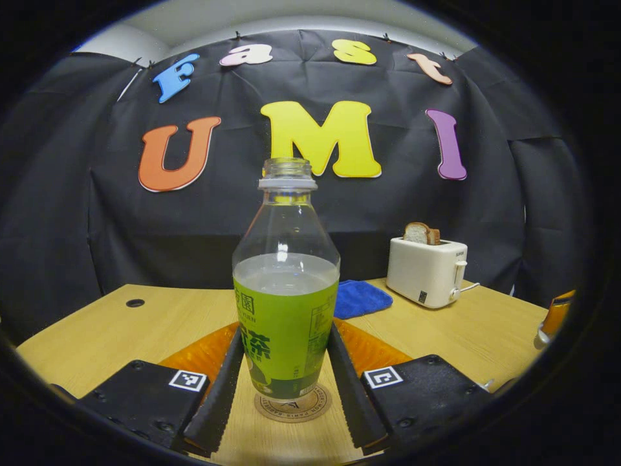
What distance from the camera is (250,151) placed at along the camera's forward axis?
1.714ft

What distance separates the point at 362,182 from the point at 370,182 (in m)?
0.026

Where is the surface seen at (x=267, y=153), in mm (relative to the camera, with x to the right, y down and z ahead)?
(-113, -254, 527)

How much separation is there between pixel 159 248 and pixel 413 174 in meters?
0.810

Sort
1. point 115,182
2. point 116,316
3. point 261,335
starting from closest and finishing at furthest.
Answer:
1. point 261,335
2. point 116,316
3. point 115,182

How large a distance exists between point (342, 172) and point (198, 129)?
473mm

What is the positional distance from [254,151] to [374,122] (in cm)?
39.2

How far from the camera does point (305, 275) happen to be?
93 mm

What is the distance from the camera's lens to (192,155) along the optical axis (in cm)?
50.1

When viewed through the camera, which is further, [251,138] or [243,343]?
[251,138]

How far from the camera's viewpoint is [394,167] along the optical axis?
0.561 m

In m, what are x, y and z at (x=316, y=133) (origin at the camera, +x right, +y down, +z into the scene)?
(0.026, -0.325, 0.535)

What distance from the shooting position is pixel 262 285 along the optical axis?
8.9 cm

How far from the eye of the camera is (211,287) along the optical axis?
525 millimetres

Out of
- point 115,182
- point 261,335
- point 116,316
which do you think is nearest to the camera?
point 261,335

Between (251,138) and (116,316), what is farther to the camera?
(251,138)

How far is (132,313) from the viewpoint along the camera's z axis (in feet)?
0.958

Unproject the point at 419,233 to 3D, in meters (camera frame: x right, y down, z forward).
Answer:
(0.267, 0.001, 0.456)

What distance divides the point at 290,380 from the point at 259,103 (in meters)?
0.726

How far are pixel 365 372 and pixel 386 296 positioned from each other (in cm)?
39.4

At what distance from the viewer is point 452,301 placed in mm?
362

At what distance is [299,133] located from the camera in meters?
0.531
